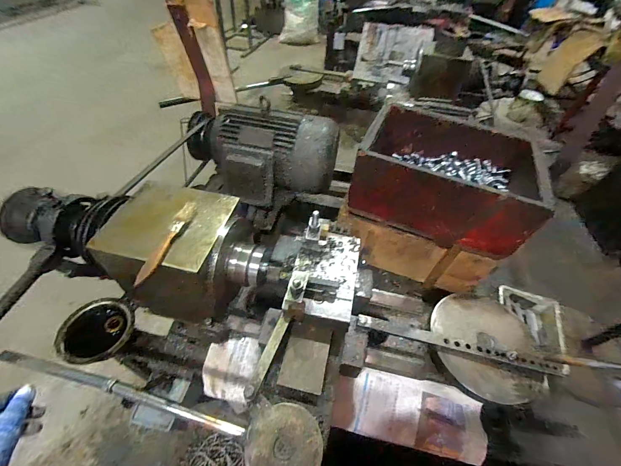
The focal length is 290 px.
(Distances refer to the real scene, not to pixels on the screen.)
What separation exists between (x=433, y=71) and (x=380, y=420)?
1.180m

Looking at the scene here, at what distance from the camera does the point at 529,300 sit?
694 mm

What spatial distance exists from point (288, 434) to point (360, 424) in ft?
0.687

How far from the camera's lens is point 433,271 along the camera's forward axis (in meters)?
0.687

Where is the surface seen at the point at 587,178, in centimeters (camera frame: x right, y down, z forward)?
(189.7, -37.6, 197.1)

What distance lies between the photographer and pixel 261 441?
14.88 inches

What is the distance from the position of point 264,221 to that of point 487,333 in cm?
53.8

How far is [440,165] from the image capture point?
0.677 meters

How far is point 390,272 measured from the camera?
2.452 feet

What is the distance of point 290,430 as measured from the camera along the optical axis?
387mm

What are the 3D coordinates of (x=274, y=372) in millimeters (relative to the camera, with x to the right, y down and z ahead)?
(-57, 222, 458)

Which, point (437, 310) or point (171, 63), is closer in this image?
point (437, 310)

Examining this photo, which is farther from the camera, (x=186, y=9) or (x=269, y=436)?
(x=186, y=9)

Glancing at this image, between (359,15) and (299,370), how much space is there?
110.11 inches

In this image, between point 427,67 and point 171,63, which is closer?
point 171,63

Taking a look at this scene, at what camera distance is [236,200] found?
0.486 m

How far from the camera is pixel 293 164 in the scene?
69.7 centimetres

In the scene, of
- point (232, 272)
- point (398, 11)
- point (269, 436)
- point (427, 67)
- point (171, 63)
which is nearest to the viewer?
point (269, 436)

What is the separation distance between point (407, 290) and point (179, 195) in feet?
1.903

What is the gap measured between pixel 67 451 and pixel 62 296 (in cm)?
99.6

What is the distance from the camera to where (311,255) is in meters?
0.543

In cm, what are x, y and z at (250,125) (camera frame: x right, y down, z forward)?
(-14.2, -25.5, 68.0)

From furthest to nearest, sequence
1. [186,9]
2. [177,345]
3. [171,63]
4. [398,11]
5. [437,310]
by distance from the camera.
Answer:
[398,11] → [171,63] → [186,9] → [177,345] → [437,310]
